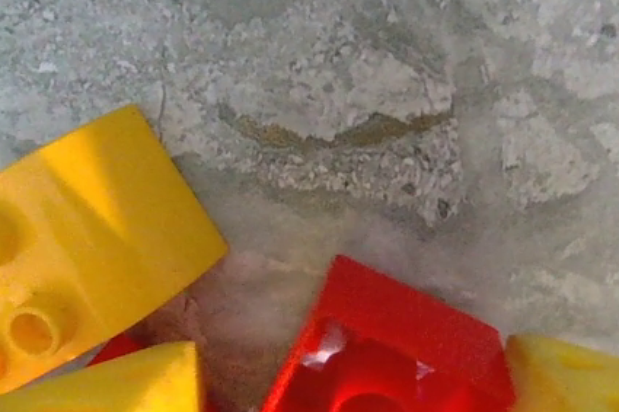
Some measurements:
A point further along the ray from the yellow lego @ 82,238 past the red lego @ 391,395 lies on which side of the red lego @ 391,395, left or right?
right
If sunlight bounced off a mirror at the yellow lego @ 82,238 and landed on the red lego @ 391,395, which way in the frame would the reflected light travel, left or right?
right
Would a line sliding down from the top of the photo reach the yellow lego @ 82,238 before the red lego @ 391,395?
yes
If the photo is trimmed a little at a time from the bottom, which of the yellow lego @ 82,238 or the red lego @ 391,395 gets cut off first?
the red lego
